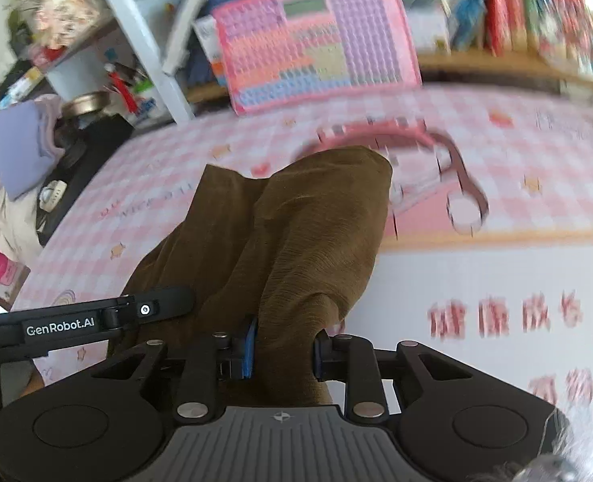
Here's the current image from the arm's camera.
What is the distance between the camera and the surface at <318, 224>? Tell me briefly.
12.8 cm.
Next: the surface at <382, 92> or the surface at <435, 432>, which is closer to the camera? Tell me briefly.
The surface at <435, 432> is nearer the lens.
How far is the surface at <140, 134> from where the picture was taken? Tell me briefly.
The surface at <140, 134> sits about 62.7 cm away.
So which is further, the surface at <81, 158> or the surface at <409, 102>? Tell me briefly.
Farther: the surface at <81, 158>
